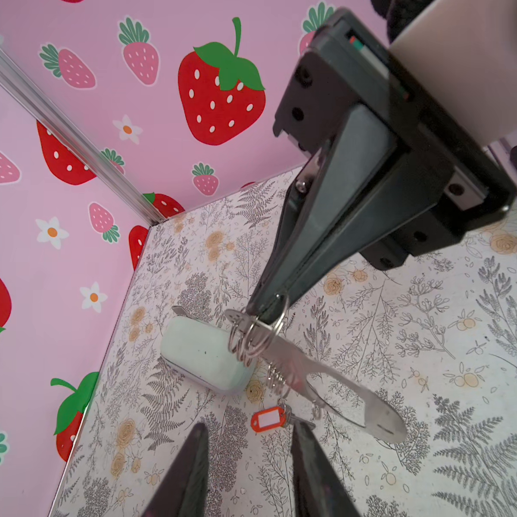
In the image, the sideways direction away from the red tag for the gripper is left.
The gripper is, relative to the pale green case at x=193, y=343 in this image, on the right.
